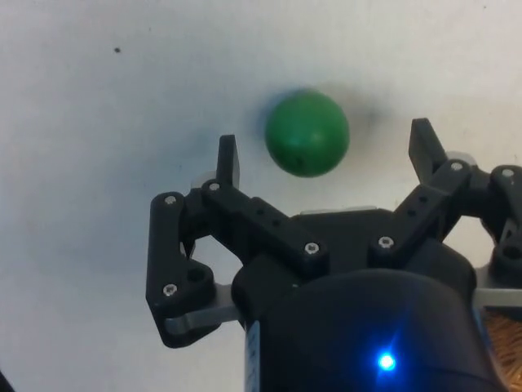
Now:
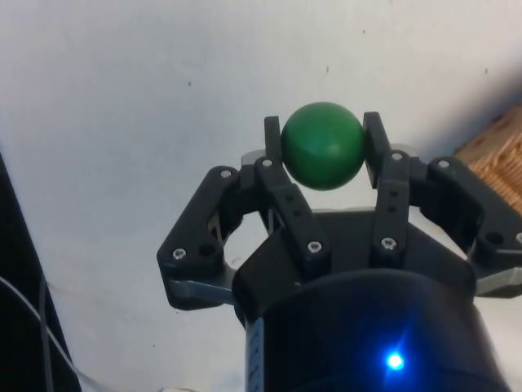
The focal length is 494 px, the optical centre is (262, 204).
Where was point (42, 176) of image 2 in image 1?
[27, 361]
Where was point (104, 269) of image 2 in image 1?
out of view
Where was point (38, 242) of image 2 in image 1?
out of view
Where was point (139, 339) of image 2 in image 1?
out of view
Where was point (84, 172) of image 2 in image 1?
[71, 356]
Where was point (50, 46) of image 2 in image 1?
[18, 263]
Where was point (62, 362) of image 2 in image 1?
out of view
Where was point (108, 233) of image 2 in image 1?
out of view
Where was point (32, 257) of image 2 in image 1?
out of view
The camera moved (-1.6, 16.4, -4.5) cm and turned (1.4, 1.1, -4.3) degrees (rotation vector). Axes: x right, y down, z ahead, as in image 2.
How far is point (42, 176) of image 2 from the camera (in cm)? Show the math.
Match in image 1: (27, 361)
Lens distortion: small
Without the rotation = (27, 361) rotated by (-1.4, -1.1, 4.3) degrees = (2, 357)
Parallax in y = 357 - 176 = 181 px
Pixels from centre = 357 - 204 = 153 px
Depth = (focal length × move down - pixels from centre × move ahead) / parallax = (494 × 16.4 - 153 × (-4.5)) / 181 = (8101.6 - (-688.5)) / 181 = 8790.1 / 181 = 48.6 cm
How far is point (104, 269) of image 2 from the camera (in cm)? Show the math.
Match in image 1: out of view, so can't triangulate
Depth by eye ≈ 58.2 cm
